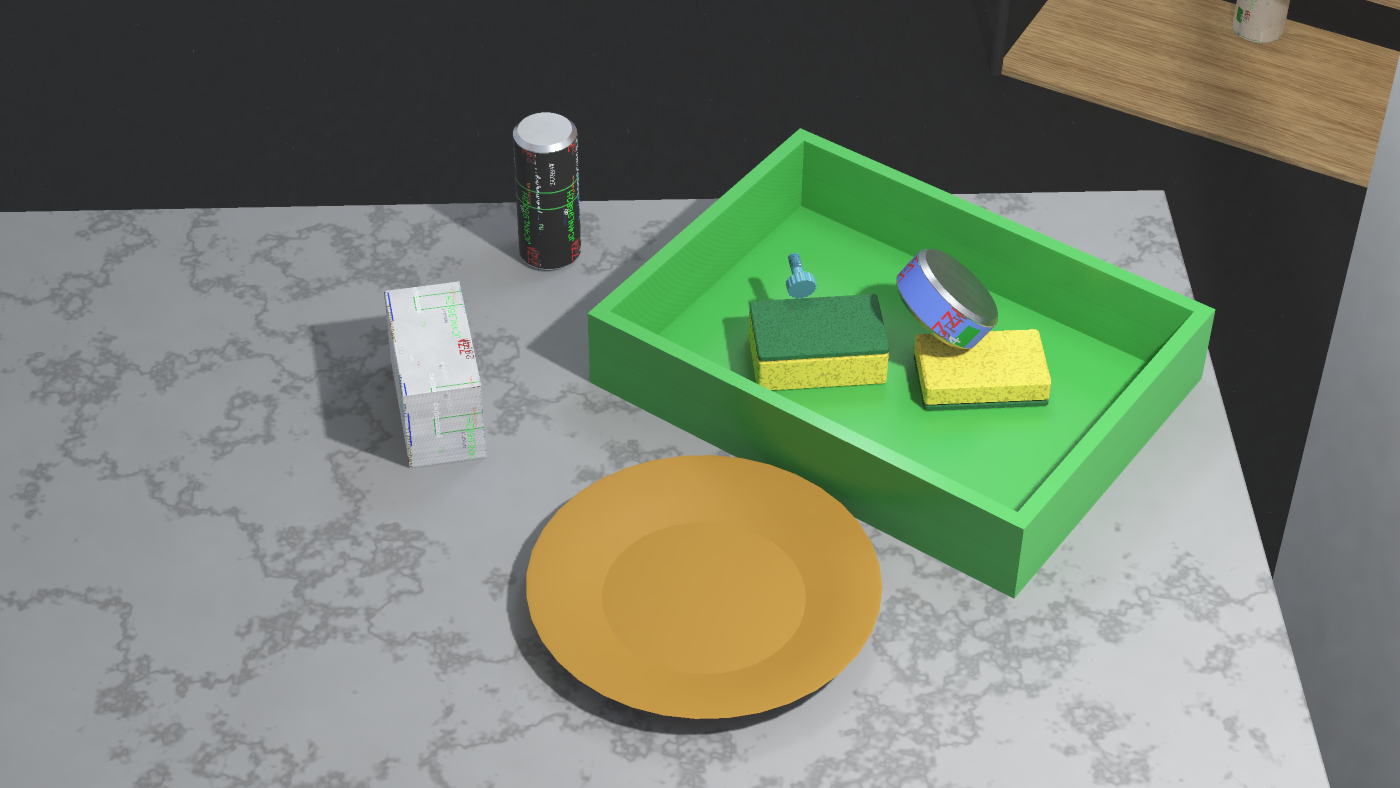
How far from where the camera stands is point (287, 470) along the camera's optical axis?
1.963 meters

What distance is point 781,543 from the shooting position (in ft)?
6.242

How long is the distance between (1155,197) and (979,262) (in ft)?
0.693

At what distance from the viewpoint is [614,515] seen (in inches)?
75.31

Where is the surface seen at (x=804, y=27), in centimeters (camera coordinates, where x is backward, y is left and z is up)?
(-364.3, -15.2, 53.3)

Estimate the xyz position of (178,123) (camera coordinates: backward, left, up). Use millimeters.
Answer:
(-3465, 721, 374)

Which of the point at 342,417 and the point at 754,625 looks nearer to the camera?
the point at 754,625

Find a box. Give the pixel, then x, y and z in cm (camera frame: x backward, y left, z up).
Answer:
[435,374], at (-192.9, 20.4, 1.5)

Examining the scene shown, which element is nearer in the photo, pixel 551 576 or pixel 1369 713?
pixel 551 576

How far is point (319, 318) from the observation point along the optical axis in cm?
209.3

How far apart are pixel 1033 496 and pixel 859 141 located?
5.443ft

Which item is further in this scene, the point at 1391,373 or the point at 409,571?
the point at 1391,373

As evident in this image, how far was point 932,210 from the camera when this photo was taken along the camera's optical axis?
2107 millimetres

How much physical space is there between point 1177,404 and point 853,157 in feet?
1.147

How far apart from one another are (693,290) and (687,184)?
50.92 inches

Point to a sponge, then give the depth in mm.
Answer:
(818, 342), 2013 mm

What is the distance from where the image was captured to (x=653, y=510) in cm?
192.1

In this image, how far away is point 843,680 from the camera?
1.811 metres

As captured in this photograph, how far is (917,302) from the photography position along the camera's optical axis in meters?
1.982
